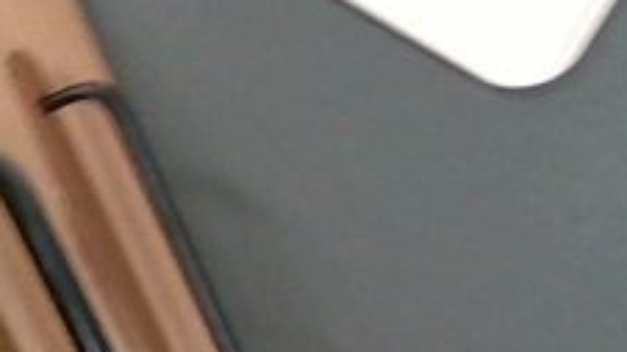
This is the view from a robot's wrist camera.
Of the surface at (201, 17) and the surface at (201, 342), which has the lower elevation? The surface at (201, 17).
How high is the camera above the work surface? 55.9 cm.
